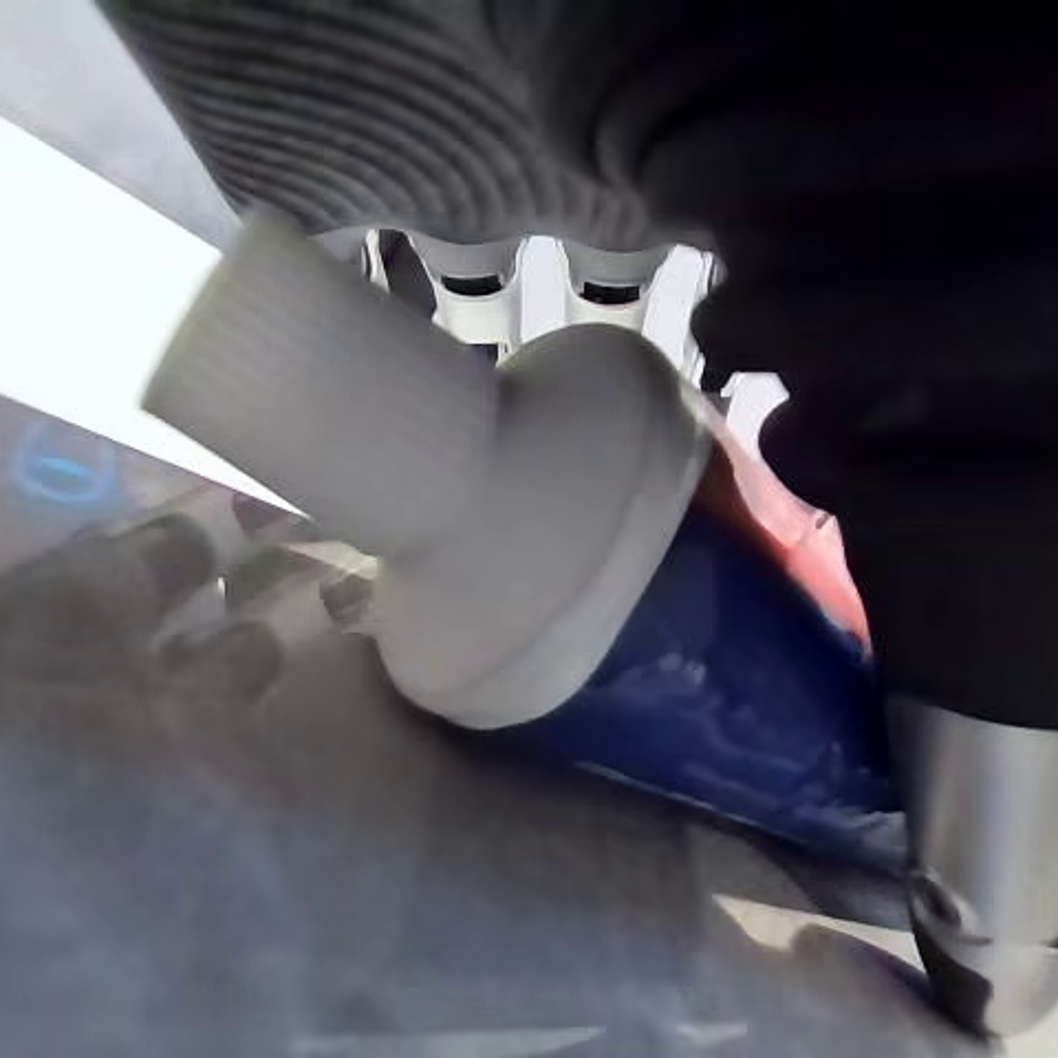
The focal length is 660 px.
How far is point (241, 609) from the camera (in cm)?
7.6
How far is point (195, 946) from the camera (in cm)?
4.7
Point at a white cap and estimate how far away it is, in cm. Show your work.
Position in the image: (521, 494)
Opposite edges: (182, 329), (643, 583)
Span in the image = √((643 - 182)² + (583 - 329)²) = 526 px
Physical span ≈ 4.4 cm
Distance = focal length · physical span / span in the image = 660 · 4.4 / 526 = 5.5 cm
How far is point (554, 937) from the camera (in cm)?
6.2
